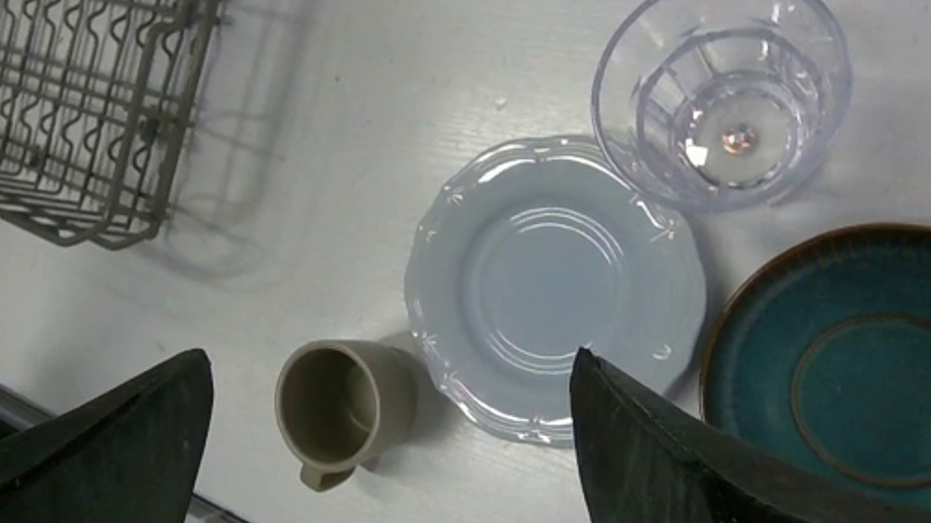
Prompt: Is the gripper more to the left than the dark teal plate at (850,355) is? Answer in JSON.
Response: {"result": true}

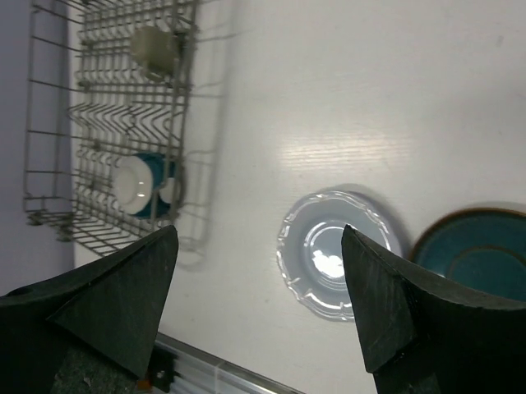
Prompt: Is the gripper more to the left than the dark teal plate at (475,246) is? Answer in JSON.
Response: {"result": true}

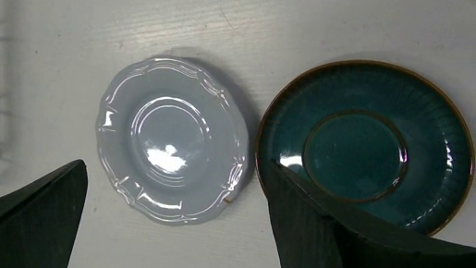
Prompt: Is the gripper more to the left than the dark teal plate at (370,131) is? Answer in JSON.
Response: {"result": true}

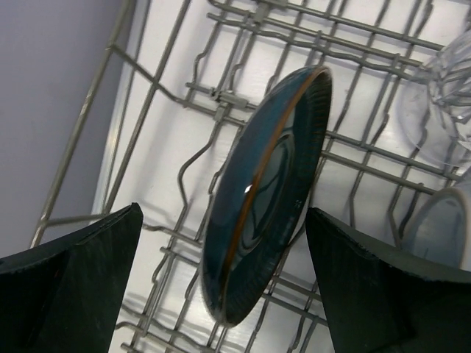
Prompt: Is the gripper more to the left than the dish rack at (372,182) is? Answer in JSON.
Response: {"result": true}

